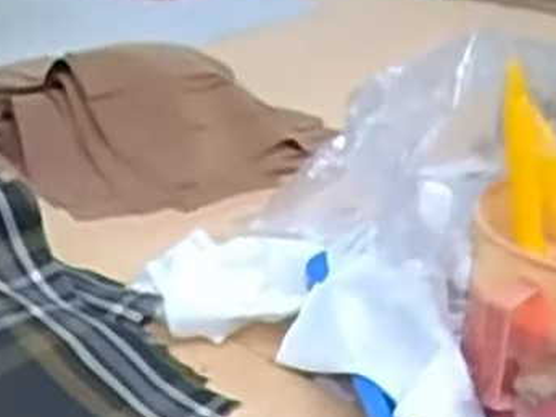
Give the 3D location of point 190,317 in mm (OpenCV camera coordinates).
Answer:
(-53, 67, 685)

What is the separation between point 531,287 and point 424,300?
102 millimetres

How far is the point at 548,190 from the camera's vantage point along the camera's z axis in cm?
61.9

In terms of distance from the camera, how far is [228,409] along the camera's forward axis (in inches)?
24.92

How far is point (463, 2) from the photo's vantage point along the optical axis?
1429 millimetres

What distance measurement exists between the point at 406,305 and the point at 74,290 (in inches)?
7.92

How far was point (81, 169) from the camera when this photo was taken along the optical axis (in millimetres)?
878

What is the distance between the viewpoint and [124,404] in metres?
0.622

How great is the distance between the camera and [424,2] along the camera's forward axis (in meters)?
1.540

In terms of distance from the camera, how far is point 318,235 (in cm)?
77.4

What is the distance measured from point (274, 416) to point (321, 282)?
108 millimetres

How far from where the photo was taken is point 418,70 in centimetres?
61.4

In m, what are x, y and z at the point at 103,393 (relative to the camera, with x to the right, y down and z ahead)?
(-0.097, 0.104, 0.623)

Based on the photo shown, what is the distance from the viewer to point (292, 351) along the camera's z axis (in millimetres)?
672

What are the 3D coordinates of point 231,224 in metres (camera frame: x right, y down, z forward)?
(-0.033, 0.011, 0.794)

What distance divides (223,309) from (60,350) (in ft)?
0.357
